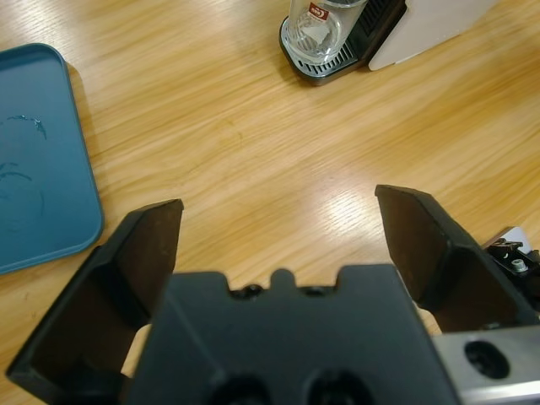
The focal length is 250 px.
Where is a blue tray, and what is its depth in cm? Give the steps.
Pixel: (51, 215)
Edges: (51, 48), (51, 259)
Size in pixels = 259 - 48 = 211 px
Physical size ≈ 23.1 cm
Distance from the camera = focal length × physical size / size in pixels = 250 × 23.1 / 211 = 27.4 cm
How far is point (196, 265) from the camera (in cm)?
28.2
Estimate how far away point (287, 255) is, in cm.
29.7
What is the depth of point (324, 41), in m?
0.26
